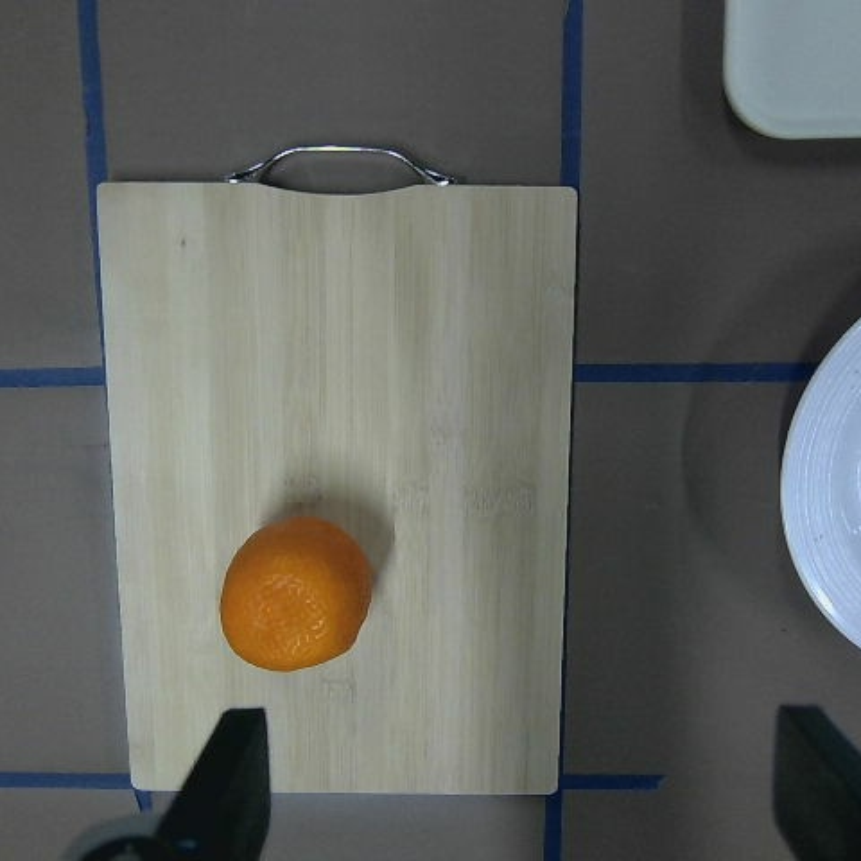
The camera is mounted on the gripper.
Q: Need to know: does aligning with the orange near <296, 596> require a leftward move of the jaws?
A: Yes
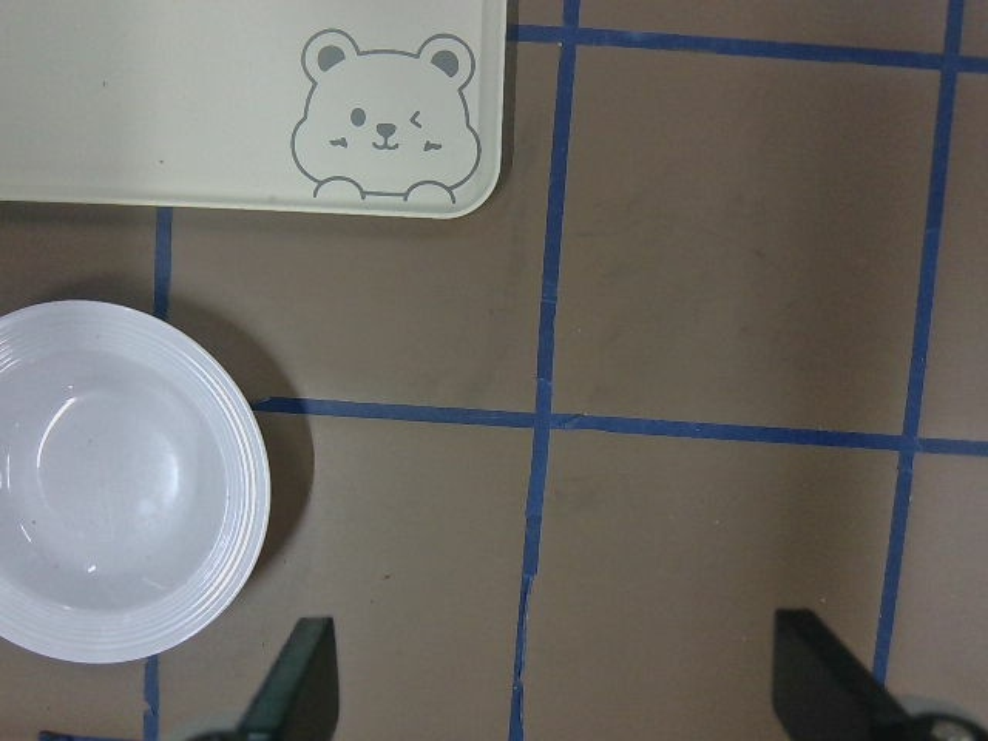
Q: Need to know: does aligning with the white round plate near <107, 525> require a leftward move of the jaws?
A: Yes
